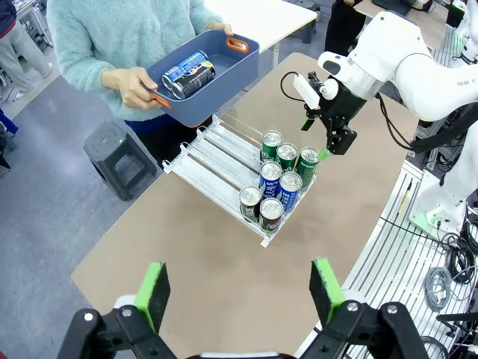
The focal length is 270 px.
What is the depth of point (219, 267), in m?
0.66
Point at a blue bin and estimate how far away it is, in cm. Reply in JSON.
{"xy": [219, 46], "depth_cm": 75.7}
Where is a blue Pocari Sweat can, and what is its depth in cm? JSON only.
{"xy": [291, 181], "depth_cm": 60.2}
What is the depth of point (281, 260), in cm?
65.8
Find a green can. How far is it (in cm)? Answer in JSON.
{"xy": [308, 162], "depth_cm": 62.2}
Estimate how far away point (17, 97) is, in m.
2.42
